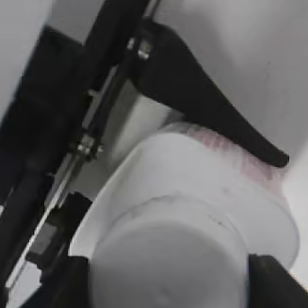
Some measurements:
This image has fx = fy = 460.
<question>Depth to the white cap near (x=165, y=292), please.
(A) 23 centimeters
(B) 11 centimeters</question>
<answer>(B) 11 centimeters</answer>
